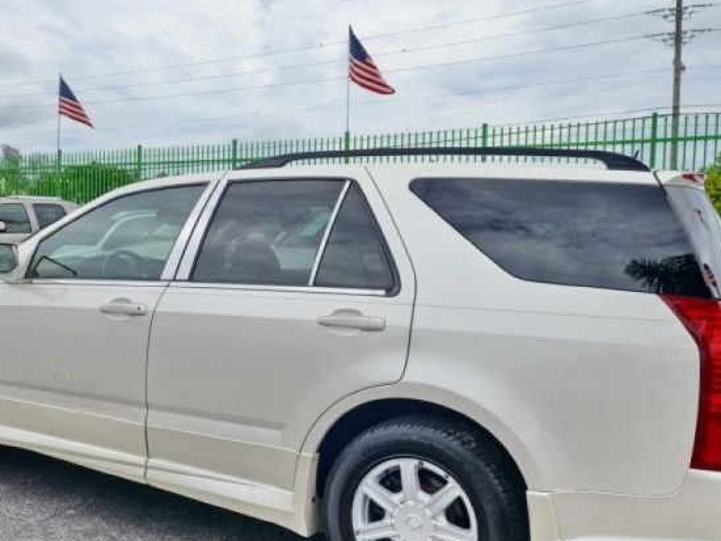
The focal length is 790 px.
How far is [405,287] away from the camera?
9.43ft

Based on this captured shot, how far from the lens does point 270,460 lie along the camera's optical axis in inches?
120

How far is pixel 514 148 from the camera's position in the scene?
3164 millimetres

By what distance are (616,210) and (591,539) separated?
110 centimetres

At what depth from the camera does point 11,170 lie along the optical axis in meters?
19.0

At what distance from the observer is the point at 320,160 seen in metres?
3.74

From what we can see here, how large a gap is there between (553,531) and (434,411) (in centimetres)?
56

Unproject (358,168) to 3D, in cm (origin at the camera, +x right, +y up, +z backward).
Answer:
(-1, 41, -322)

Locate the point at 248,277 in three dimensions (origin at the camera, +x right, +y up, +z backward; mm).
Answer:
(-468, -27, -3253)

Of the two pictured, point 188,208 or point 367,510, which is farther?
point 188,208

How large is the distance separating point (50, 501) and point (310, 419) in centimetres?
178

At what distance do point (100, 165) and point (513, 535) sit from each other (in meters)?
15.7

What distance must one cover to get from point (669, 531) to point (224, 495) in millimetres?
1669

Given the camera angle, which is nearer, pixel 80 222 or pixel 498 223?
pixel 498 223

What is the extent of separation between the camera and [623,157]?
9.76 ft

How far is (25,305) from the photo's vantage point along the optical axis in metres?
3.77

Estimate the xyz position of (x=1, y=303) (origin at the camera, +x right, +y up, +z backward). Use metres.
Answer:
(-1.81, -0.16, -3.87)

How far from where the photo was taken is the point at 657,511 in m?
2.53

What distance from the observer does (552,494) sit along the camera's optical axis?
260 centimetres

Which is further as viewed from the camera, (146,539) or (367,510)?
(146,539)

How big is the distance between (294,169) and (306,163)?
0.38 metres
